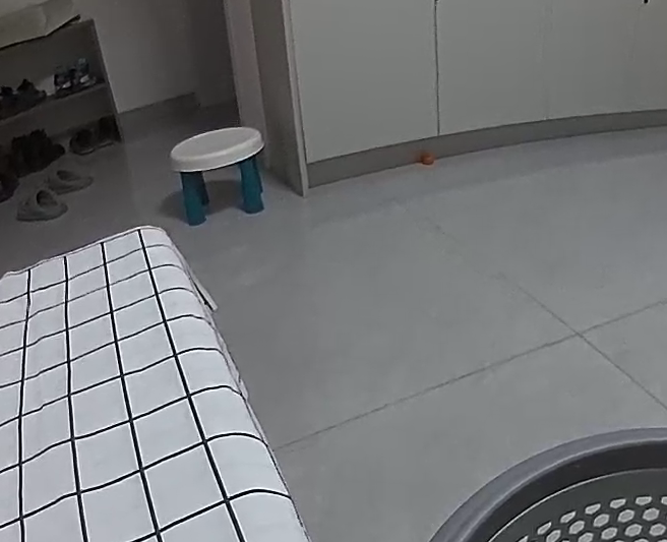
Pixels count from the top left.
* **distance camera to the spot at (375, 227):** 1.55 m
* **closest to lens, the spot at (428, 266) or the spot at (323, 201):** the spot at (428, 266)
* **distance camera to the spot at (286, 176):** 1.88 m
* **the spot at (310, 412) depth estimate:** 1.00 m
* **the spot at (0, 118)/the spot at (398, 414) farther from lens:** the spot at (0, 118)
